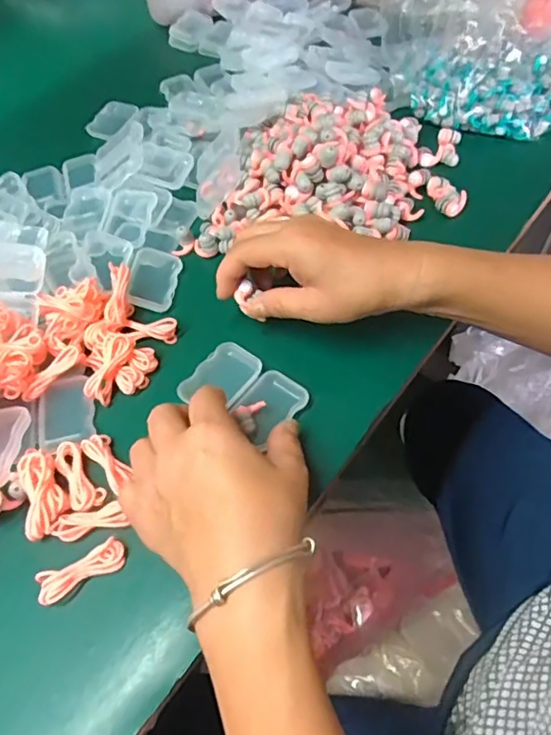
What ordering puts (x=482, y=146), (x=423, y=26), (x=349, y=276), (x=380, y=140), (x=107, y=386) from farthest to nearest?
(x=423, y=26), (x=482, y=146), (x=380, y=140), (x=107, y=386), (x=349, y=276)

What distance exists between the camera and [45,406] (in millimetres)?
368

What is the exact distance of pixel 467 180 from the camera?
19.17 inches

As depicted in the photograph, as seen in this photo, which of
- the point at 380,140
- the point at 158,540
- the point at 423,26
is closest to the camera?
the point at 158,540

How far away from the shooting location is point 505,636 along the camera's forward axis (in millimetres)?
359

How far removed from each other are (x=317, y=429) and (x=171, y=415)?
0.325 ft

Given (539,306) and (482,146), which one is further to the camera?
(482,146)

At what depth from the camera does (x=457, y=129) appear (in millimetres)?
521

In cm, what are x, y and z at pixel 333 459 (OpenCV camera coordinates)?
(3.7, 5.8, 34.4)

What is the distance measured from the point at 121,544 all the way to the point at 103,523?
0.054ft

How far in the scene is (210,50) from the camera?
636mm

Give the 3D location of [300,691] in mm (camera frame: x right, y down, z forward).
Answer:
(10, 130, 219)

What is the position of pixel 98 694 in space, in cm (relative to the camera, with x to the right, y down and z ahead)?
(-9.0, 16.6, 27.7)

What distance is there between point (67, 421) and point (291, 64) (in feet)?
1.43

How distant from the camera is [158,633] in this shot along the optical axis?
0.29m

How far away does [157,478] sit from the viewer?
0.27 metres

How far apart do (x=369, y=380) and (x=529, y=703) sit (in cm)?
20.9

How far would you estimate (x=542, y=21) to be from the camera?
0.58 m

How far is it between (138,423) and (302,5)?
0.56 meters

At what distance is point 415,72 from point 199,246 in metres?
0.32

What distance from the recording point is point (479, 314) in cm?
34.3

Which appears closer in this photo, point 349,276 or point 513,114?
point 349,276
